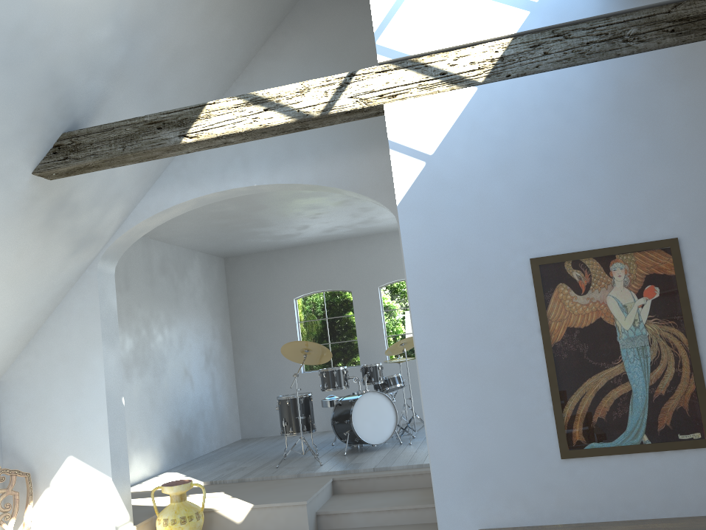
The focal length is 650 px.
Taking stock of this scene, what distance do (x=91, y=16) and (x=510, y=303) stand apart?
290 centimetres

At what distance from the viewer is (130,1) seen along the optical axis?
3944 mm

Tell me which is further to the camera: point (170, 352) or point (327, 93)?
point (170, 352)

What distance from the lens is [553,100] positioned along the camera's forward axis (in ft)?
11.7

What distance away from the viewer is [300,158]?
5200 millimetres

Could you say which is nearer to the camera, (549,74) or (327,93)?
(549,74)

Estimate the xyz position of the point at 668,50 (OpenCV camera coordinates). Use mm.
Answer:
(1663, -1129, 3463)

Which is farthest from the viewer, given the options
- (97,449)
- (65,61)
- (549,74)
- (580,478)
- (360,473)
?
(360,473)

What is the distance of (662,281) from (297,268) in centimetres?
758

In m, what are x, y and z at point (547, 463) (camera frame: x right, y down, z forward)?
(1.00, 1.03, 3.39)

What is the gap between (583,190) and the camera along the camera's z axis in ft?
11.4

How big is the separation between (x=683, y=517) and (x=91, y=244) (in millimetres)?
4532

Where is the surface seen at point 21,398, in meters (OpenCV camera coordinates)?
(-2.82, 1.14, 5.53)

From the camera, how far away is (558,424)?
339cm

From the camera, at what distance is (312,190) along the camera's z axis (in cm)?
538

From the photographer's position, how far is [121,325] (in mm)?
7561

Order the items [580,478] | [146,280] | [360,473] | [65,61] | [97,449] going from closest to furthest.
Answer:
[580,478]
[65,61]
[97,449]
[360,473]
[146,280]

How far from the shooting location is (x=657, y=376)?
3.32 m

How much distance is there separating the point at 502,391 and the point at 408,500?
111 inches

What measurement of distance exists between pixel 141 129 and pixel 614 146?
280 cm

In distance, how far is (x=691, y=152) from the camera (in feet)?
11.1

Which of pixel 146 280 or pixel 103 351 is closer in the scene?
pixel 103 351

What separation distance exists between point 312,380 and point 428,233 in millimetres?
7022
